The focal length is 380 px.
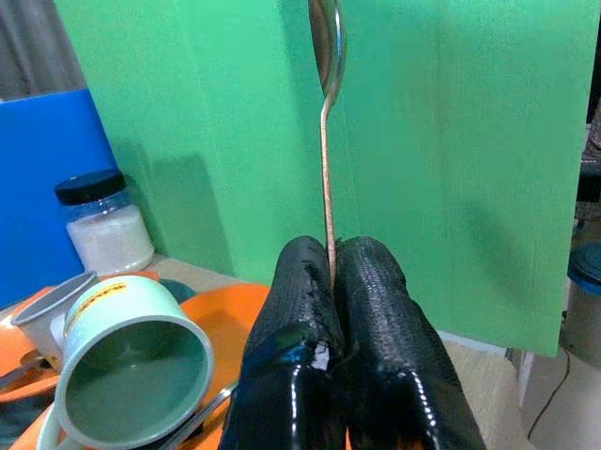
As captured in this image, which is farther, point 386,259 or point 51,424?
point 51,424

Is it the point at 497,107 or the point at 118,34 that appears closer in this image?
the point at 497,107

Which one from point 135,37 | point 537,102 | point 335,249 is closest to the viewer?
point 335,249

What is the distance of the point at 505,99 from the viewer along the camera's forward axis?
0.23 m

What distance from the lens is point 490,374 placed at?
302mm

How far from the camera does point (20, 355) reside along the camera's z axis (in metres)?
0.39

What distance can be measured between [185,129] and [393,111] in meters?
0.26

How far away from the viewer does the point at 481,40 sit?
0.22 meters

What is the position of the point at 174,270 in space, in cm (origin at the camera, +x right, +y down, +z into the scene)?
(-18.8, 7.3, 56.3)

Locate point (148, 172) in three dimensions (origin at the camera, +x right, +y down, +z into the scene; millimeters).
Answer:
(-207, -66, 515)

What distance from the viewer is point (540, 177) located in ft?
0.78

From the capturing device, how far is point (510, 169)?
24.3 cm

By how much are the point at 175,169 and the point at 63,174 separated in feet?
0.77

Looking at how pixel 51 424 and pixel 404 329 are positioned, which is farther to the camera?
pixel 51 424

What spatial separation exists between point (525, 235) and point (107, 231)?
518 millimetres

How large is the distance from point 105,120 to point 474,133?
494 mm

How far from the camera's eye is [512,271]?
0.27m

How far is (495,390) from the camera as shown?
292 millimetres

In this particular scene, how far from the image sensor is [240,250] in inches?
18.01

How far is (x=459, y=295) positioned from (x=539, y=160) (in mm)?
118

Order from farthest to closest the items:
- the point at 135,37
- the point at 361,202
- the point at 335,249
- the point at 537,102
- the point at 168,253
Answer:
1. the point at 168,253
2. the point at 135,37
3. the point at 361,202
4. the point at 537,102
5. the point at 335,249

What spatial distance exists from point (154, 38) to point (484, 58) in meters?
0.34

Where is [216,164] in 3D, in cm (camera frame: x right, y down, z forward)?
(-9.4, -6.3, 42.3)
